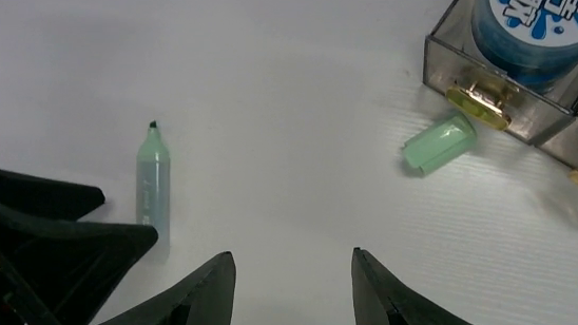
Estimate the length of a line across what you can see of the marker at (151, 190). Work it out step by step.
True size ≈ 2.6 cm
Opposite edges: (136, 190), (170, 190)
Size in pixels = 170 − 136 = 34 px
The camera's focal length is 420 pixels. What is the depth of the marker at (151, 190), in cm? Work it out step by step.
Depth = focal length × true size ÷ size in pixels = 420 × 2.6 ÷ 34 = 32.1 cm
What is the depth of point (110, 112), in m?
0.321
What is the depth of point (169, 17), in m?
0.316
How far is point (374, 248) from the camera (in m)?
0.269
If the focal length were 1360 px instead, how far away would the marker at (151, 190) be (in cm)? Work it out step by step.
Depth = focal length × true size ÷ size in pixels = 1360 × 2.6 ÷ 34 = 104.0 cm
